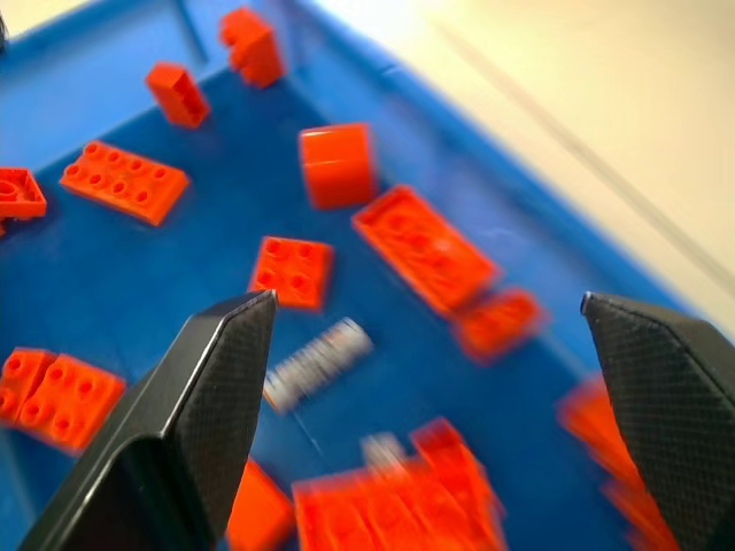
[request] I want to know how far point (425, 412) is from the camera. Answer in a sentence.
[reply] The estimated depth of point (425, 412) from the camera is 6.9 inches.
[request] Is point (195, 483) farther from the camera than point (333, 462)? Reply YES or NO.
[reply] NO
[request] Tell which is farther away: point (494, 339) or point (192, 99). Answer in a sentence.
[reply] Between point (494, 339) and point (192, 99), the more distant from the lens is point (192, 99).
[request] Which is the far one, point (642, 349) or point (401, 385)? Answer in a sentence.
[reply] Between point (642, 349) and point (401, 385), the greater distance from the camera belongs to point (401, 385).
